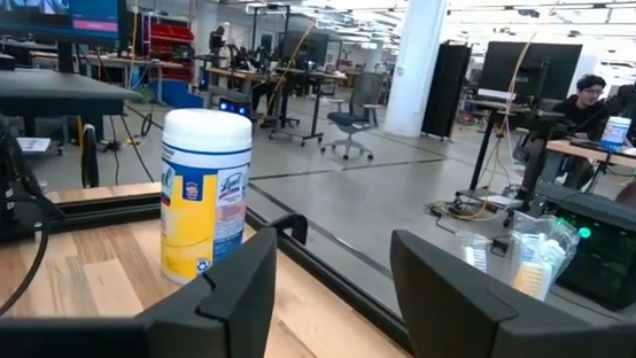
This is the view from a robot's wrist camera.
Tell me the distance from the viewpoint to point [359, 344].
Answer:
1.4 feet
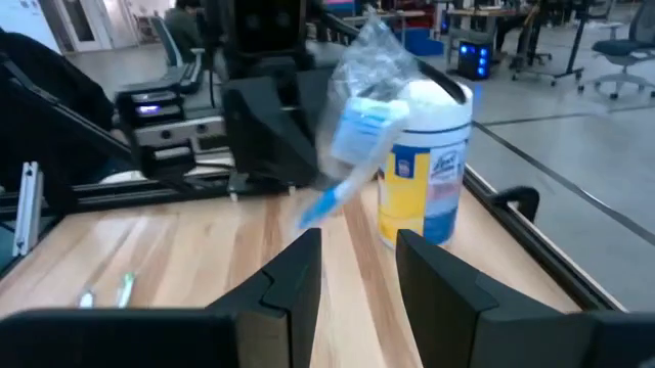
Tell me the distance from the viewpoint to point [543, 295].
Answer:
1.2 feet
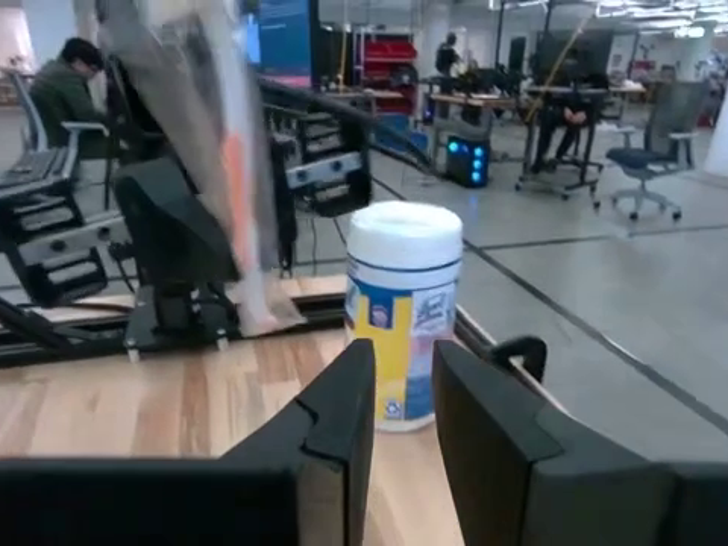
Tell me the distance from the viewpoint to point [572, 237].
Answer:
11.9 feet
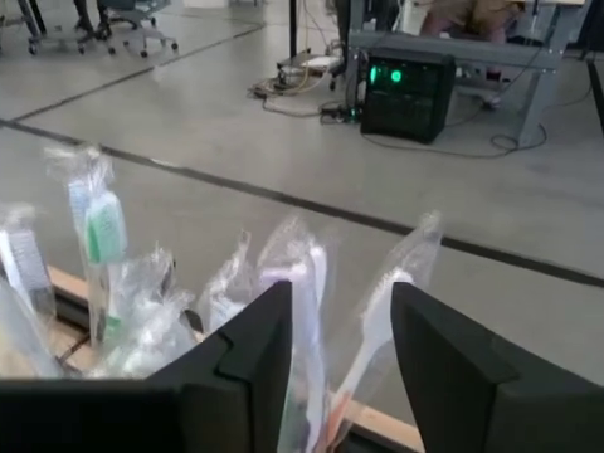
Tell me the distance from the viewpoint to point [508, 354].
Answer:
0.2 feet
